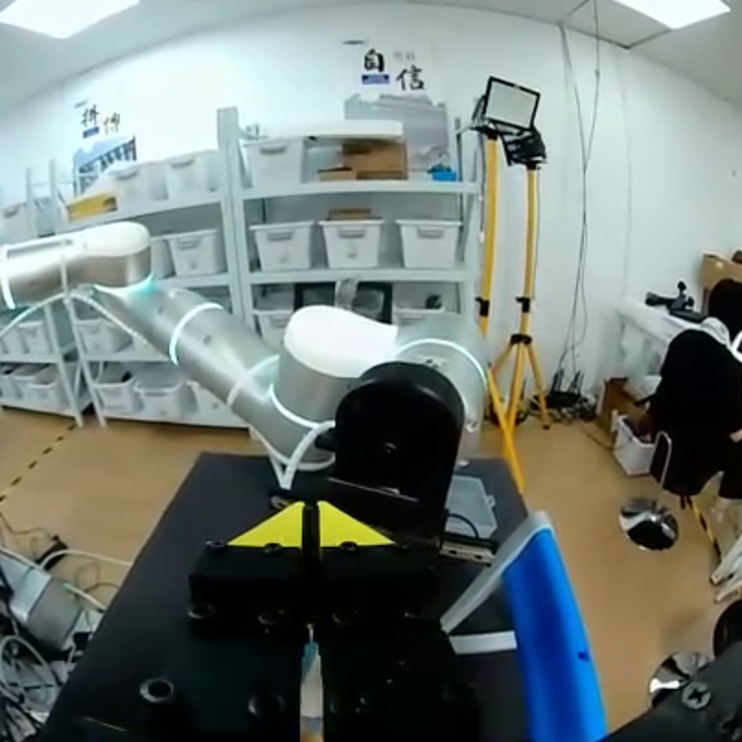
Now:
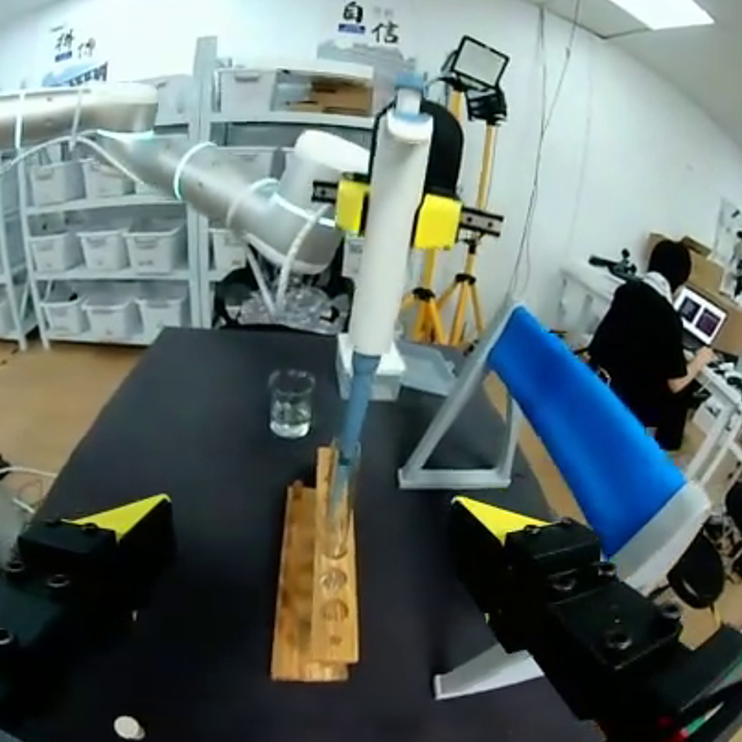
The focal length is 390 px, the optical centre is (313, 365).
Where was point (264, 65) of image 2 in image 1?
[289, 132]
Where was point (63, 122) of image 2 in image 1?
[50, 282]
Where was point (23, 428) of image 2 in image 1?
[79, 509]
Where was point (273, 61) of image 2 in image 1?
[299, 127]
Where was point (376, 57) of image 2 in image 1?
[405, 108]
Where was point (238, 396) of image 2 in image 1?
hidden
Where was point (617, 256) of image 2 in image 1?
[673, 291]
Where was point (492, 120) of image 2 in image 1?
[532, 164]
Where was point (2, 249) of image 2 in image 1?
[50, 330]
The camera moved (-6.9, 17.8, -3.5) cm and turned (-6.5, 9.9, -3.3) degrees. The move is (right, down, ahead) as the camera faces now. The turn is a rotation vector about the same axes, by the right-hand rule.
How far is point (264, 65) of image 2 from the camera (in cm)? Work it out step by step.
Same point in image 1: (289, 132)
Lens distortion: too large to triangulate
Depth by eye ≈ 146.7 cm
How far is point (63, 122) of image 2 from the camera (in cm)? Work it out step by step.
Same point in image 1: (50, 282)
Lens distortion: too large to triangulate
Depth by eye ≈ 41.9 cm
